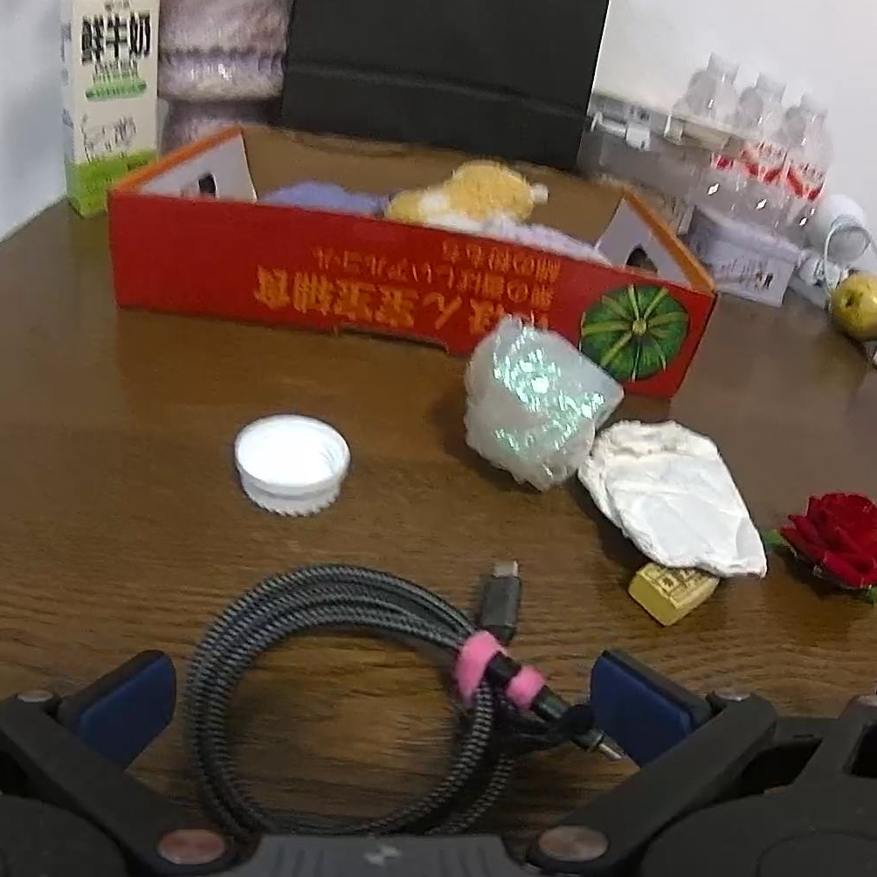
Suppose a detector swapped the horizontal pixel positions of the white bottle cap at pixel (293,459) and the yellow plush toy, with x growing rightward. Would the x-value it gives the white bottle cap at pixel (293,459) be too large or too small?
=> too large
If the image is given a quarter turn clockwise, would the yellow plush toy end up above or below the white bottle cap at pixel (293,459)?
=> below
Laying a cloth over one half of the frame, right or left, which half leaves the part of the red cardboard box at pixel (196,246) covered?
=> left
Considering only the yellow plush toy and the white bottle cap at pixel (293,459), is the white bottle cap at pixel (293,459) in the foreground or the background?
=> the foreground
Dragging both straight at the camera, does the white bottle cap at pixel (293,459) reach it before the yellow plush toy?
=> yes
